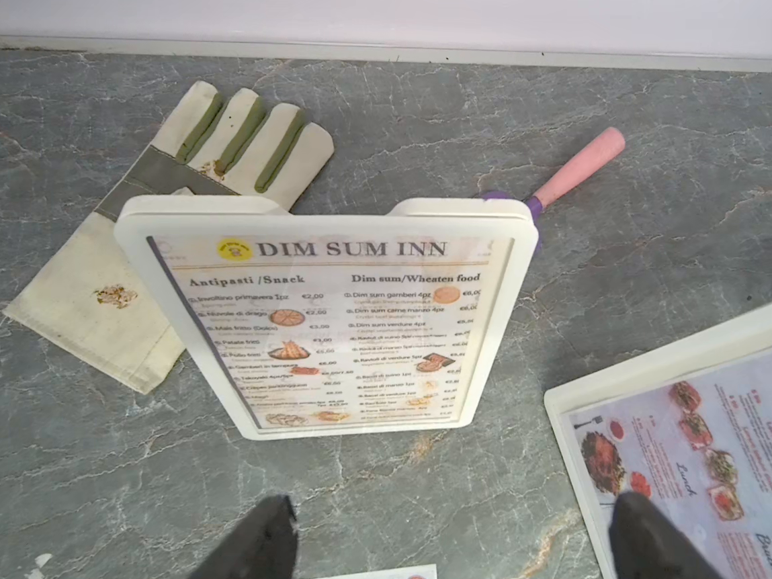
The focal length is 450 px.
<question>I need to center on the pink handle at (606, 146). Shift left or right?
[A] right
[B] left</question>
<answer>A</answer>
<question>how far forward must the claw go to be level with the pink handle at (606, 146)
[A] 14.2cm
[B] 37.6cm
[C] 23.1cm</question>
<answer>B</answer>
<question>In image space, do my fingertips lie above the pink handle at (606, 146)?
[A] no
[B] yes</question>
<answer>A</answer>
